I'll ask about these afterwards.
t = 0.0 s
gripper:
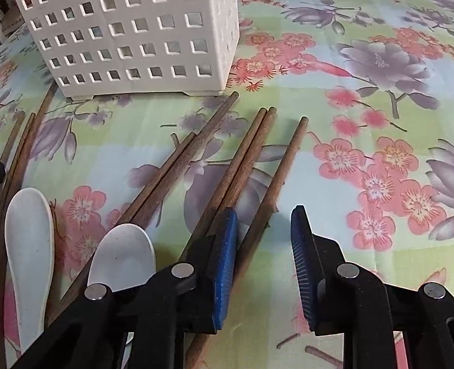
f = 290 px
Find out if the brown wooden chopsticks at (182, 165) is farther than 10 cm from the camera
Yes.
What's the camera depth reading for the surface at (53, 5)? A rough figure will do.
13 cm.
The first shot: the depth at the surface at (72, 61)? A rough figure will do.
18 cm.
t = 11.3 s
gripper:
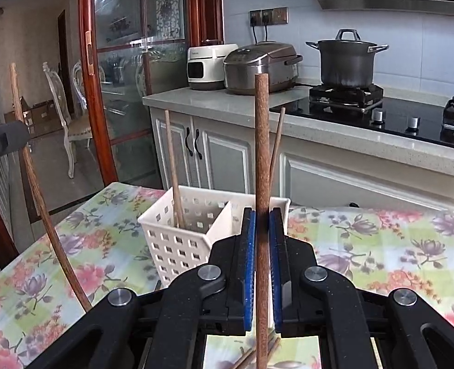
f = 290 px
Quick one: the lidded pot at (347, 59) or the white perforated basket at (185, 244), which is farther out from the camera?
The lidded pot.
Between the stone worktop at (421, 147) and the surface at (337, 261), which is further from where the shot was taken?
The stone worktop at (421, 147).
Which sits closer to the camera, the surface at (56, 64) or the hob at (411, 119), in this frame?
The hob at (411, 119).
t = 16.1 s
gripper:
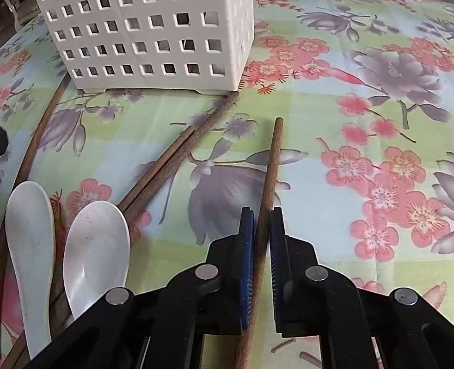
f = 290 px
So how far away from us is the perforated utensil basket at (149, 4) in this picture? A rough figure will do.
14 cm.
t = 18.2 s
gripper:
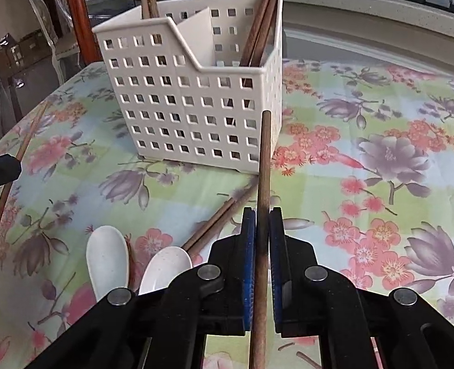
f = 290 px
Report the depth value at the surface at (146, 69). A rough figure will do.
21 cm.
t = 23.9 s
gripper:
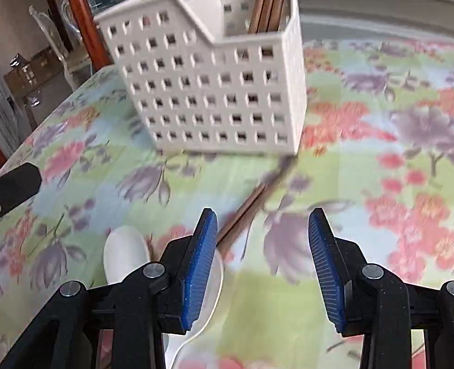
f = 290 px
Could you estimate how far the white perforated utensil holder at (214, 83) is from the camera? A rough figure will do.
20 cm.
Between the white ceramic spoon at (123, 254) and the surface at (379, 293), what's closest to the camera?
The surface at (379, 293).
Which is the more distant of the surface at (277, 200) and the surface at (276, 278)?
The surface at (277, 200).
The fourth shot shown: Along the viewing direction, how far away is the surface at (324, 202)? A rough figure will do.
23 cm.
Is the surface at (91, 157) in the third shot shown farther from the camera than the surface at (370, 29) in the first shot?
No.
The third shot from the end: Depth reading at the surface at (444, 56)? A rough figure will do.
20 cm.
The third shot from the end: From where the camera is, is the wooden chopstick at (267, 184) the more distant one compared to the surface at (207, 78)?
No.
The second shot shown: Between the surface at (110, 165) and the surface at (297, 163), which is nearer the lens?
The surface at (297, 163).
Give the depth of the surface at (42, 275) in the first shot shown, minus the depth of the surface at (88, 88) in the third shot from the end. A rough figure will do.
-9 cm.
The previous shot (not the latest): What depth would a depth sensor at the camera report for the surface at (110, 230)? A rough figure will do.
22 cm.
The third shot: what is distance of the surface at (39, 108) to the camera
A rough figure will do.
22 cm.
